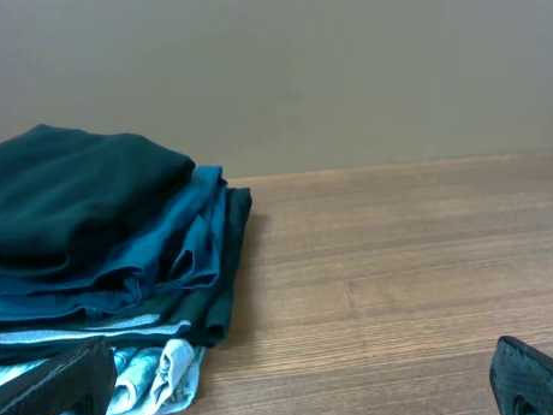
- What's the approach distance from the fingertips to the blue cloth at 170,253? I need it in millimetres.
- 193mm more.
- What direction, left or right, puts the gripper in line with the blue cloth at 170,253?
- I'm going with left.
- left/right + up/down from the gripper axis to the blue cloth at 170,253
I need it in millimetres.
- It's 107mm to the left and 89mm down.
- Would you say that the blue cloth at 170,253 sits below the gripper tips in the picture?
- No.
